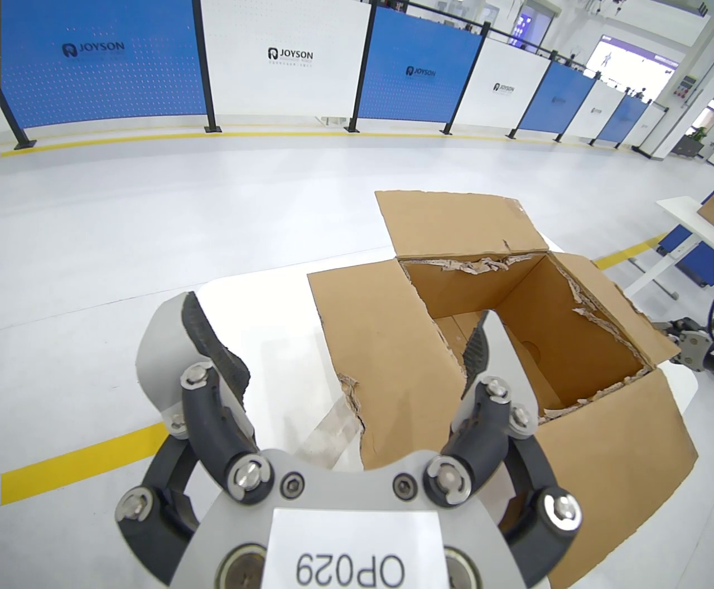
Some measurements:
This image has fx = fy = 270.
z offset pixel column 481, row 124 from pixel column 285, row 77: 1.14 m
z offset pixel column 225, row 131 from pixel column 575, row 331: 1.96 m
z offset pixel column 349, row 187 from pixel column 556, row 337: 1.64 m
